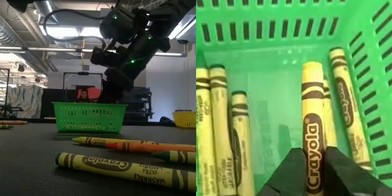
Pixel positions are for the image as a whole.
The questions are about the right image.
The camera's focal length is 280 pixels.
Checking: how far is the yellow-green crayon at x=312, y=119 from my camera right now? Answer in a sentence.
The camera depth at the yellow-green crayon at x=312, y=119 is 11 centimeters.
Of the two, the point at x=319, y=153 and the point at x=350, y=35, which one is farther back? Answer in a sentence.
Given the point at x=319, y=153 and the point at x=350, y=35, the farther one from the lens is the point at x=350, y=35.
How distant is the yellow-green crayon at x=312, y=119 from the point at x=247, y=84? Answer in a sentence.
The point at x=247, y=84 and the yellow-green crayon at x=312, y=119 sit about 6 centimeters from each other.
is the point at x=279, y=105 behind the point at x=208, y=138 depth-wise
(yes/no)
Yes
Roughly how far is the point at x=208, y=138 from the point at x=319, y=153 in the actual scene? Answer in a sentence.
A string stretched from the point at x=208, y=138 to the point at x=319, y=153 would measure 6 centimeters.
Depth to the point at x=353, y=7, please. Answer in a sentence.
The point at x=353, y=7 lies at roughly 15 centimeters from the camera.
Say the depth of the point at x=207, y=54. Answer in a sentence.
From where the picture was taken, the point at x=207, y=54 is about 16 centimeters away.
